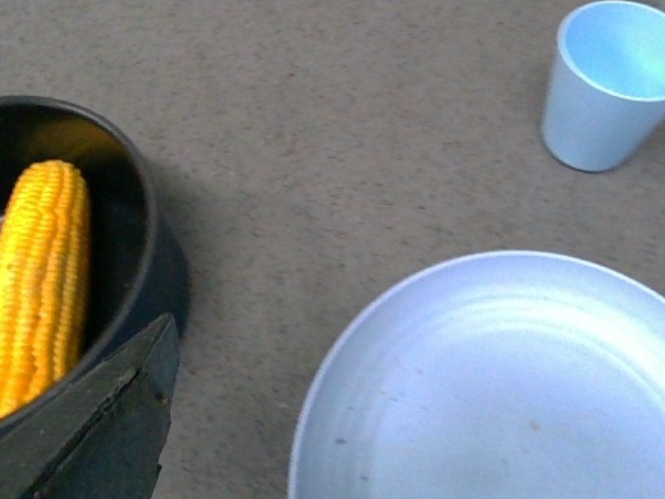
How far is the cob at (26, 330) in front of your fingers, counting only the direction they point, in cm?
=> 13.0 cm
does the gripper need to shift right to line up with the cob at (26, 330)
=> no
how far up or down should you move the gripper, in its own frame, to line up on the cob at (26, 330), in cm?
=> 12.2 cm down
